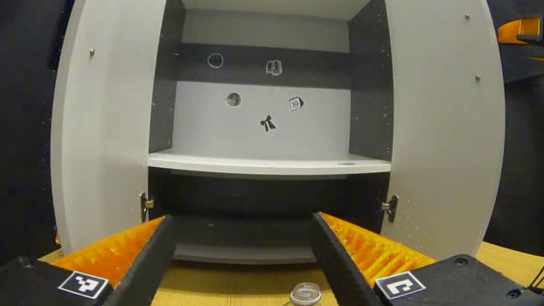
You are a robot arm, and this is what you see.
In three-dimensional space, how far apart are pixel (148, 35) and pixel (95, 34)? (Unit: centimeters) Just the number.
16.9
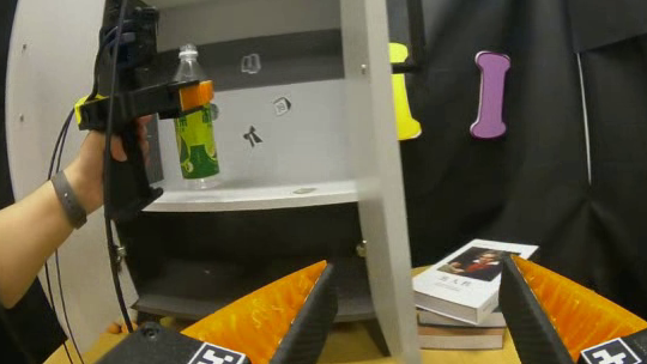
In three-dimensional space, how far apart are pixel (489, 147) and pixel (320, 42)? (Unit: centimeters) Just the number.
64.9
